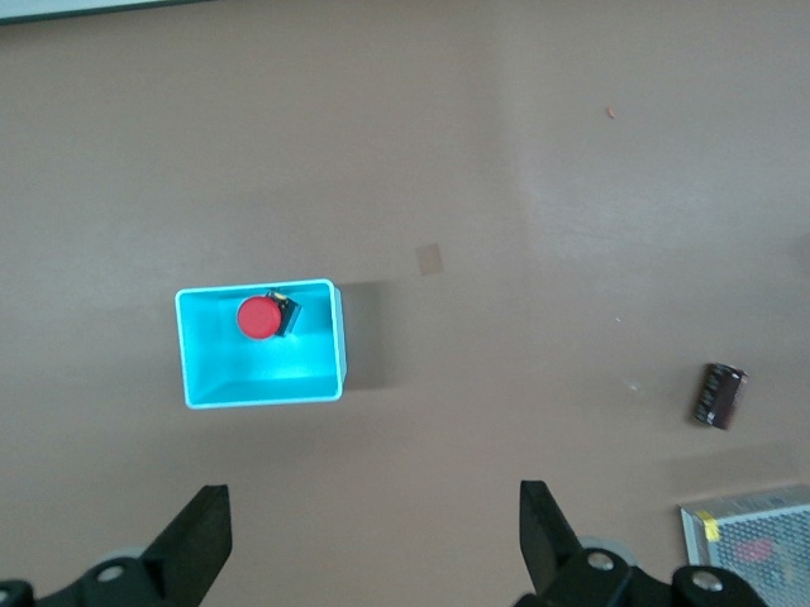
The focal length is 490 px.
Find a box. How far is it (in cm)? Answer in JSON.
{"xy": [232, 369], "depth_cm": 50.9}
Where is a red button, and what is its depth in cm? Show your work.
Position in the image: (260, 315)
Edges: (238, 317), (280, 317)
Apparent span = 280 - 238 = 42 px
Real span ~ 3.7 cm
Distance = focal length * real span / apparent span = 490 * 3.7 / 42 = 43.2 cm
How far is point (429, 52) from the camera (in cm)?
48.3
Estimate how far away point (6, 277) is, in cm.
51.2
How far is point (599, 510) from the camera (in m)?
0.506
